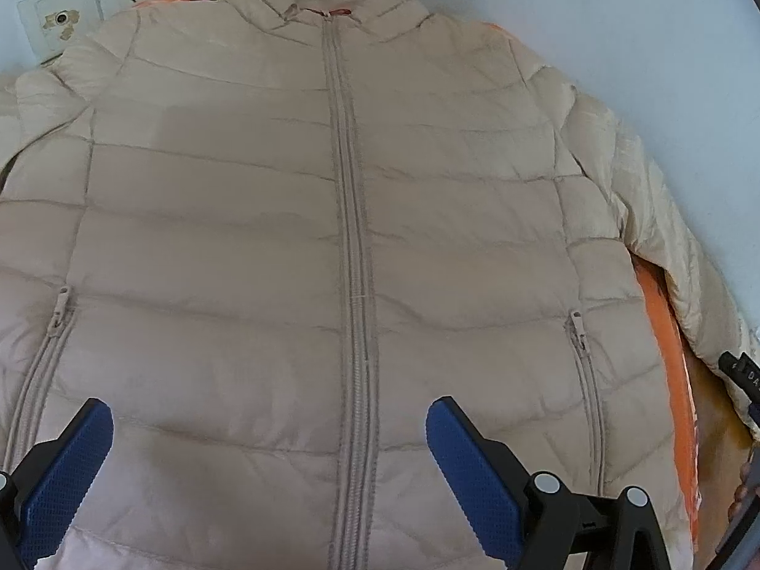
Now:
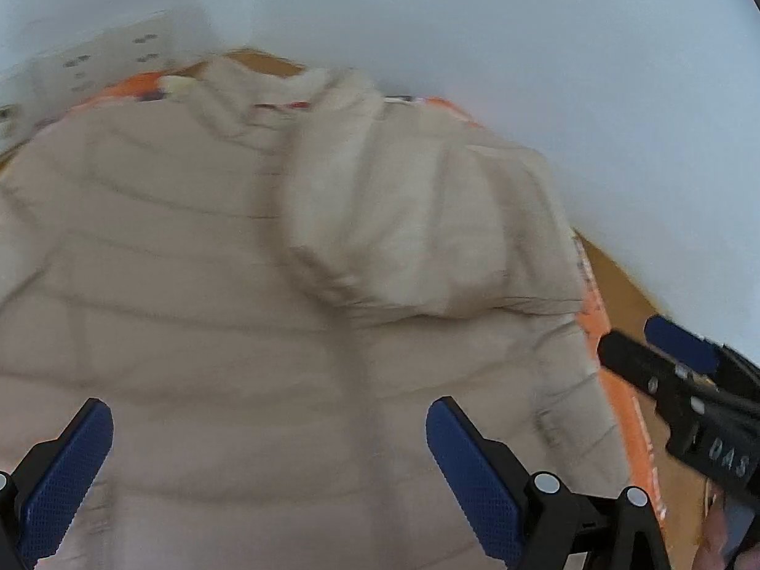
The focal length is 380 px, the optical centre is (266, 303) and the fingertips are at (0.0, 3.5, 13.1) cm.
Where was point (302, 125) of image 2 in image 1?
[343, 25]
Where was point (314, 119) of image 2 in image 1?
[354, 21]
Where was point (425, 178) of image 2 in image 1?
[463, 87]
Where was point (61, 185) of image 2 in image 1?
[103, 62]
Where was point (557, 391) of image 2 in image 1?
[593, 298]
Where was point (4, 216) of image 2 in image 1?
[45, 86]
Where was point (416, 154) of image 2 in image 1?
[455, 62]
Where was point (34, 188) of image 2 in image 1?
[77, 65]
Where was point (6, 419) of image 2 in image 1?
[12, 242]
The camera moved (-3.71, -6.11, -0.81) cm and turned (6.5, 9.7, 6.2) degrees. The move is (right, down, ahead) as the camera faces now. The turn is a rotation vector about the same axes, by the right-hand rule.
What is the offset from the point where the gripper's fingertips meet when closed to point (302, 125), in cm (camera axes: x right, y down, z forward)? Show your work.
Same point in image 1: (343, 25)
Lens distortion: too large to triangulate
Depth by eye: about 30.0 cm
Right of the camera: about 3.1 cm
Down from the camera: about -15.3 cm
From the fingertips = (right, down, depth) - fingertips = (3.1, -15.3, 30.0) - (0.0, 3.5, 13.1) = (3.1, -18.8, 16.9) cm
Is that point where the fingertips would close? no
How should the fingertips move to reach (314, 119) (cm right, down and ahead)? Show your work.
Same point in image 1: (354, 21)
Lens distortion: too large to triangulate
Depth by eye: about 30.0 cm
Right of the camera: about 4.2 cm
Down from the camera: about -16.0 cm
From the fingertips = (right, down, depth) - fingertips = (4.2, -16.0, 30.0) - (0.0, 3.5, 13.1) = (4.2, -19.5, 16.9) cm
Is that point where the fingertips would close? no
